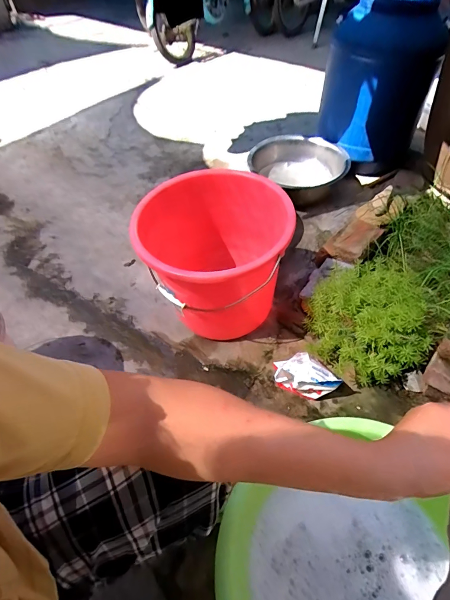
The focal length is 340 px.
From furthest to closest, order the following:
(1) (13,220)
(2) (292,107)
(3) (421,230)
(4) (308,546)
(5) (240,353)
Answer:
(2) (292,107) → (1) (13,220) → (3) (421,230) → (5) (240,353) → (4) (308,546)

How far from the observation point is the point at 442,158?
115.5 centimetres

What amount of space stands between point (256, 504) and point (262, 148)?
122.1 cm

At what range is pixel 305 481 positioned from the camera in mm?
272

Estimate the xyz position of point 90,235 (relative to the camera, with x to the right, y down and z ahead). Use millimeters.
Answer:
(-519, -245, 1388)

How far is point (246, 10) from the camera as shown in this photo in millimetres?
1948

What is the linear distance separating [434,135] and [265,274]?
3.220ft

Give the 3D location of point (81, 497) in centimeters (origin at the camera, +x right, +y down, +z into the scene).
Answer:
(-13.8, 19.1, 32.4)

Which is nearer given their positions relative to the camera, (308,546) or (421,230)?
(308,546)

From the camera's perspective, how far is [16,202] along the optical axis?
165.8 cm

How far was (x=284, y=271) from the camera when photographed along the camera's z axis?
1143mm

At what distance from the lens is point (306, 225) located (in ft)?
4.07

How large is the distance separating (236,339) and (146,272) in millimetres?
418

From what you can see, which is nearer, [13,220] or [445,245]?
[445,245]

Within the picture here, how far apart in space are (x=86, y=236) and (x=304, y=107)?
5.051 ft

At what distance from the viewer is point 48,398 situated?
0.21 meters

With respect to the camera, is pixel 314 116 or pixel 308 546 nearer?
pixel 308 546

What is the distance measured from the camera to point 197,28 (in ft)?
5.78

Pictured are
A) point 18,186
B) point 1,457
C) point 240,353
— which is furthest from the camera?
point 18,186

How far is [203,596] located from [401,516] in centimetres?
39.7

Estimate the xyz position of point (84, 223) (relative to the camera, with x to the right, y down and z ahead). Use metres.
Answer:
(-0.568, -0.307, 1.462)

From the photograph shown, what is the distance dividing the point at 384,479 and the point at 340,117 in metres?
1.36

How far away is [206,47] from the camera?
88.69 inches
